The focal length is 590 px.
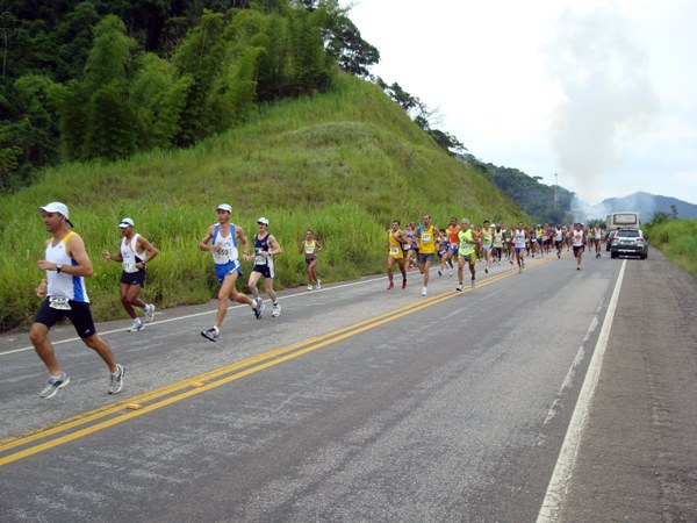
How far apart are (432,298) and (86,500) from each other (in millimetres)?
11087

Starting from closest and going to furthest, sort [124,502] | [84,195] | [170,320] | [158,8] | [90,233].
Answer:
[124,502] < [170,320] < [90,233] < [84,195] < [158,8]

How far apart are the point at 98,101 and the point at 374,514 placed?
33.8m

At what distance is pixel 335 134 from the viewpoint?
44.5 meters

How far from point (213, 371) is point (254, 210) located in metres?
23.1

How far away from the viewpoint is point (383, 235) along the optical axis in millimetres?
27578

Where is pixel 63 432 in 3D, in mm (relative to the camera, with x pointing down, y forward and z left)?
(1355, 4664, 2255)

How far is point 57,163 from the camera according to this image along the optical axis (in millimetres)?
41594

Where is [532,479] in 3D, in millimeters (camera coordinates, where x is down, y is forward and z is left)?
(1492, 4039, -1261)

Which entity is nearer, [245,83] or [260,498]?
[260,498]

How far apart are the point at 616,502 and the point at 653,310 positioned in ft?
33.0

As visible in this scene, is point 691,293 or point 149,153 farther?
point 149,153

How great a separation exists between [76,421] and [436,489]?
10.0 feet

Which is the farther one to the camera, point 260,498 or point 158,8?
point 158,8

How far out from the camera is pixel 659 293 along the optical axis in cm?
1589

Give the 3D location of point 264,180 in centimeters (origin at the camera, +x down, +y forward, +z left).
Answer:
(-492, 3594, 513)

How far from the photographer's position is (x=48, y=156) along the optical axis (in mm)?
41844

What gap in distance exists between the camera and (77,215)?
1619 centimetres

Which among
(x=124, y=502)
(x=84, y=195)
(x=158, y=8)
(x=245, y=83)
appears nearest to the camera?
(x=124, y=502)

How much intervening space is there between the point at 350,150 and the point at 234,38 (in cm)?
1374

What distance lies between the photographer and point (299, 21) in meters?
46.1

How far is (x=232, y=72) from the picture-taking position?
42219 mm

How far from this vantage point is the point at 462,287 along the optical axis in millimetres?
16078
